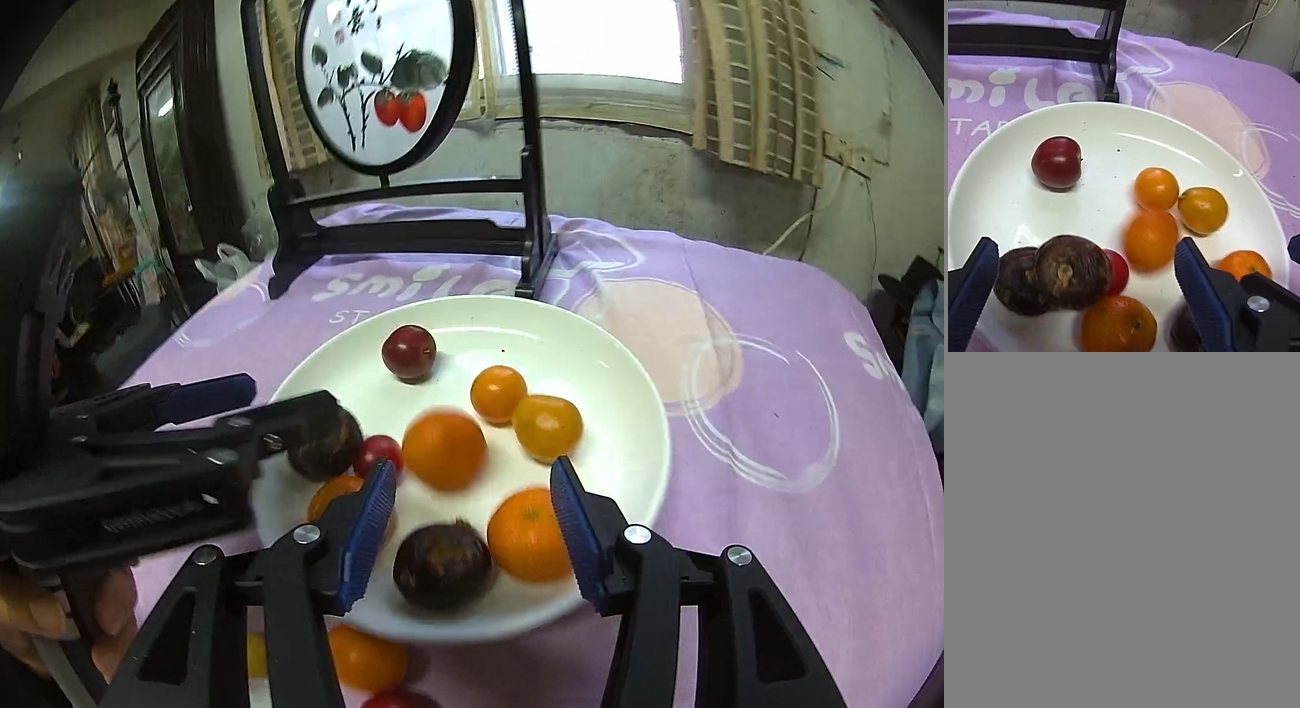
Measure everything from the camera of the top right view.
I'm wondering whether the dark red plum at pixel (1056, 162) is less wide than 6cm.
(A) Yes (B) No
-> (A)
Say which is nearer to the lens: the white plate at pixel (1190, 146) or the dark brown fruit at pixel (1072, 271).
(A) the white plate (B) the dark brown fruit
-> (B)
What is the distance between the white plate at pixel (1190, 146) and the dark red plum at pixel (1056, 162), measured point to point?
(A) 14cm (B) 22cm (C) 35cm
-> (A)
